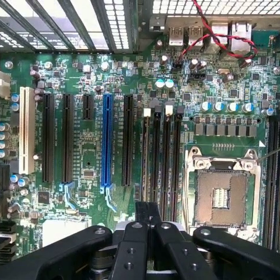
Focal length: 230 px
Which one is more distant from the lens: the surface at (198, 240) or the surface at (78, 123)?
[1] the surface at (198, 240)
[2] the surface at (78, 123)
Answer: 2
How far does the surface at (198, 240) sit from the surface at (211, 204)?
[1] 14 cm
[2] 9 cm
Answer: 1
What's the depth of the open socket at (224, 196) in this frame?
[1] 42 cm
[2] 23 cm
Answer: 2
What's the distance to the surface at (22, 143) from the camera position?
[1] 12 cm
[2] 22 cm
Answer: 2
How far away from the viewer does the surface at (7, 44) sit?
[1] 21 cm
[2] 12 cm
Answer: 1
depth from camera for the surface at (140, 114)
[1] 6 cm
[2] 47 cm
[3] 23 cm
[4] 12 cm
Answer: 3
How far does the open socket at (224, 196) sit from the surface at (212, 68)?
[1] 5 cm
[2] 8 cm
[3] 13 cm
[4] 3 cm
Answer: 3
